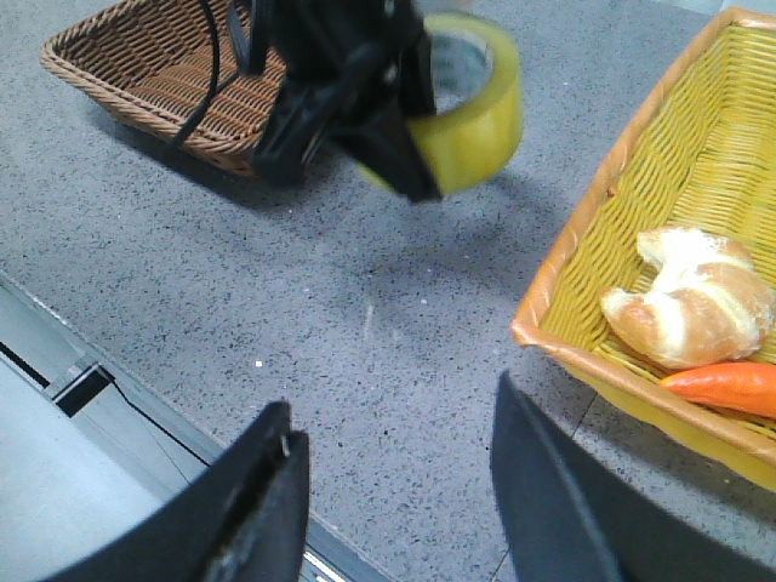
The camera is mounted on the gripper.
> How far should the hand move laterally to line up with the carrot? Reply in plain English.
For the carrot: 0.169 meters right.
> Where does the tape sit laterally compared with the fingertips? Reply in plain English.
Best guess: 0.046 meters right.
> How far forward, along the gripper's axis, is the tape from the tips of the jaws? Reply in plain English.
0.234 meters or so.
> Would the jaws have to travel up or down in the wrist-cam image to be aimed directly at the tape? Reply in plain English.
Up, toward the tape.
